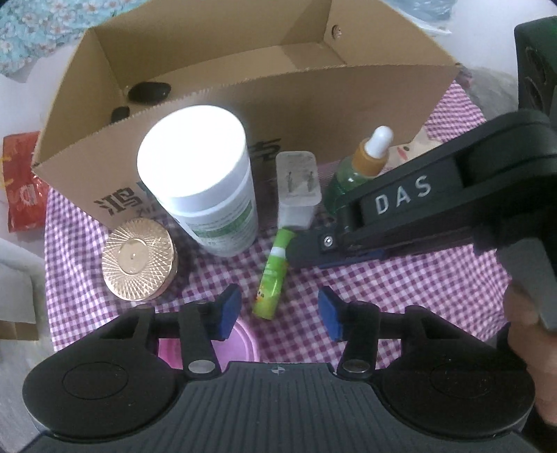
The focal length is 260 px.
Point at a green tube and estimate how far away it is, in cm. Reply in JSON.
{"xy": [273, 275], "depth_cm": 17.5}
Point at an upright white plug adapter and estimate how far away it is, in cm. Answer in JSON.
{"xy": [299, 190], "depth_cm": 15.7}
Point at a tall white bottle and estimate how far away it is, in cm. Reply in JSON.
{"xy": [198, 174], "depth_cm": 9.4}
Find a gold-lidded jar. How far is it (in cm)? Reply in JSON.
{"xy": [138, 260], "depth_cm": 15.1}
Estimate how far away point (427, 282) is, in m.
0.192
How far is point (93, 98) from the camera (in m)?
0.168
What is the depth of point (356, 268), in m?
0.195
